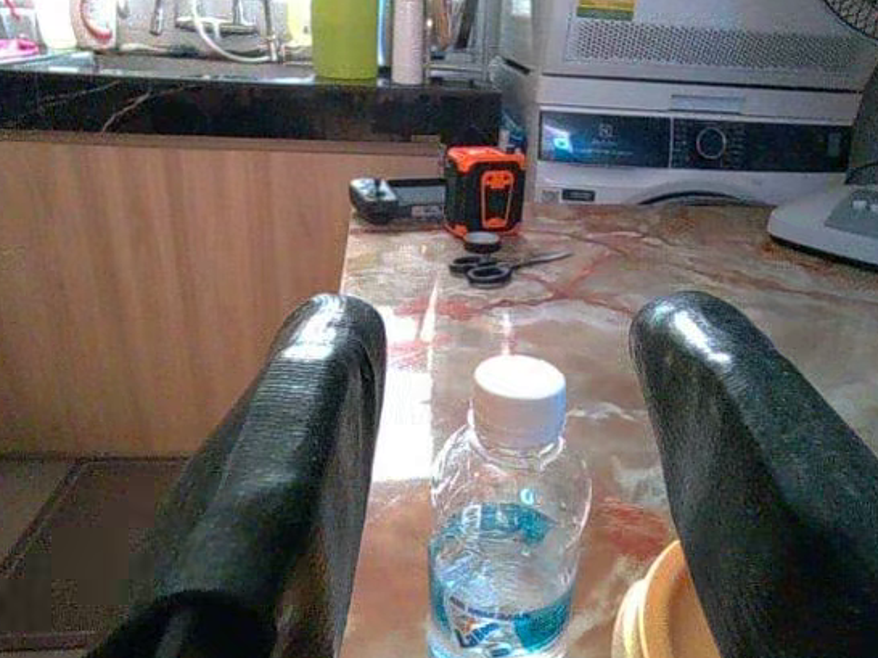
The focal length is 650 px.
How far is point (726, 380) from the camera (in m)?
0.076
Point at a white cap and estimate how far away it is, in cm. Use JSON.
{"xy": [518, 401], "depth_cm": 19.8}
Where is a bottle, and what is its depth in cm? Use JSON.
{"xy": [512, 493], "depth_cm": 20.7}
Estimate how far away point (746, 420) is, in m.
0.069
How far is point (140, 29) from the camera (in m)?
1.361
